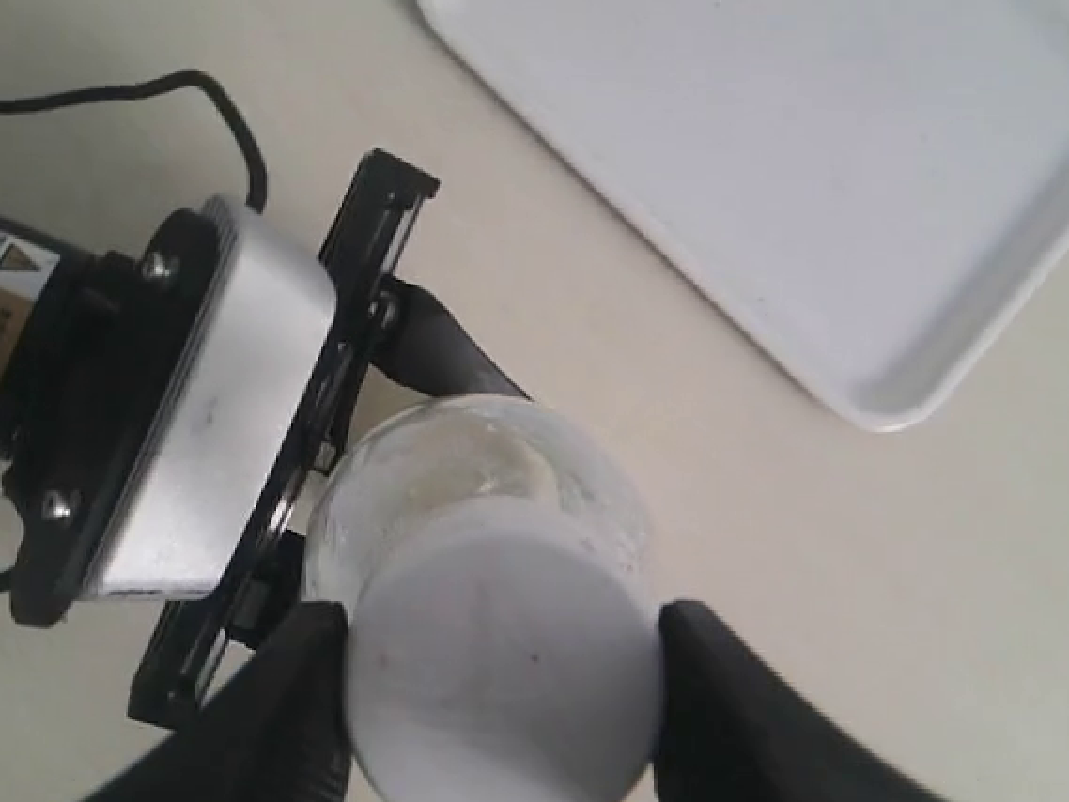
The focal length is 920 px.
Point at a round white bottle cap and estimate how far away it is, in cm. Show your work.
Pixel: (506, 662)
Endpoints: (346, 675), (660, 675)
Size in pixels = 660 − 346 = 314 px
Actual size ≈ 3.5 cm
Depth = focal length × actual size ÷ size in pixels = 920 × 3.5 ÷ 314 = 10.3 cm
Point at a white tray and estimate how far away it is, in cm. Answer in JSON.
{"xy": [865, 173], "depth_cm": 37.1}
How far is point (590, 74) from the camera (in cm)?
35.9
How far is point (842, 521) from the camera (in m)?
0.362
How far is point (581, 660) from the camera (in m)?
0.101
